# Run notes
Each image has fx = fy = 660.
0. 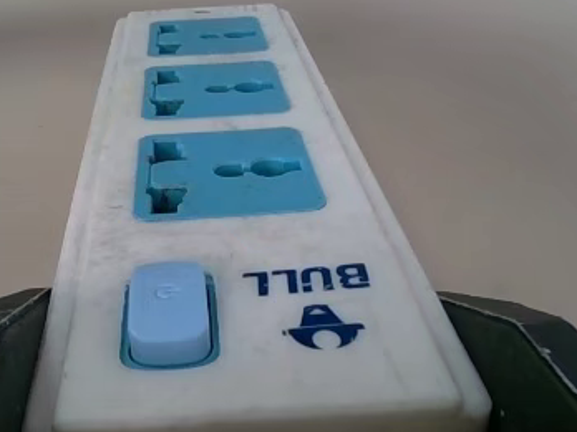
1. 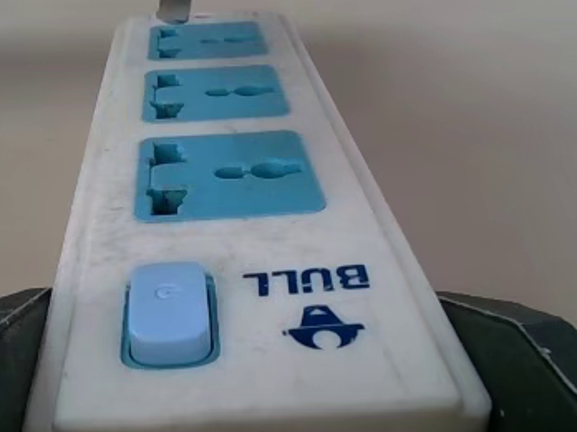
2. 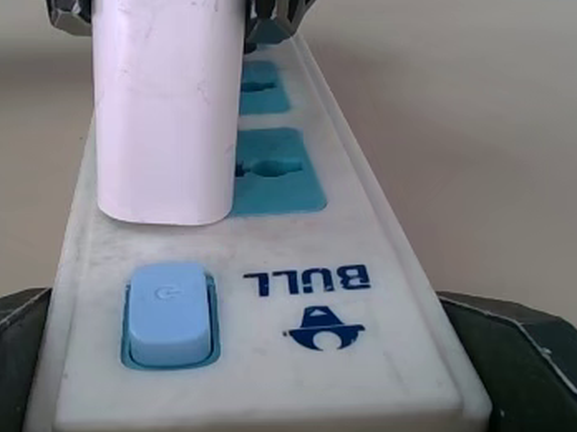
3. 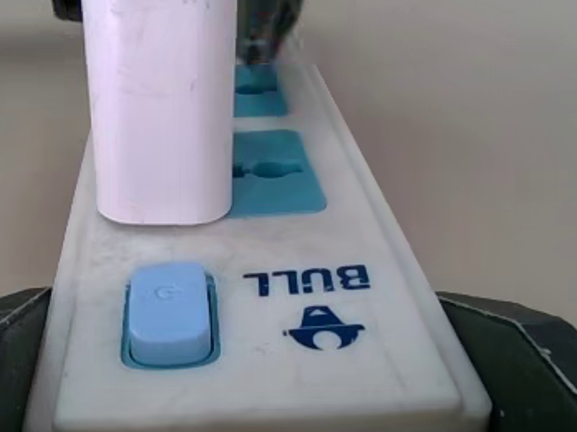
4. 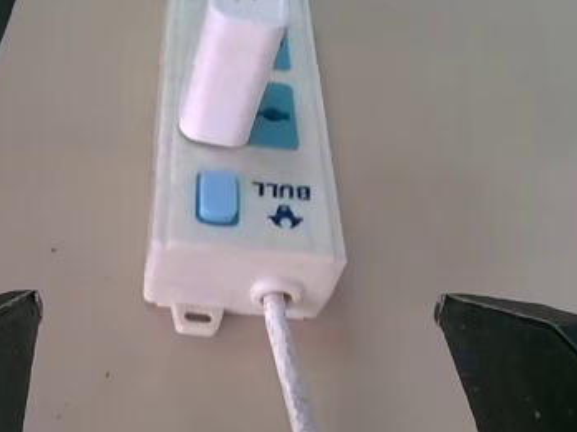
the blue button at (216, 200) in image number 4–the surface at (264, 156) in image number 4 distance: 0.028m
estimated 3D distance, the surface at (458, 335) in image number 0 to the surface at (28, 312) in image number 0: 0.056m
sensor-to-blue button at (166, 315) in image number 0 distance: 0.081m
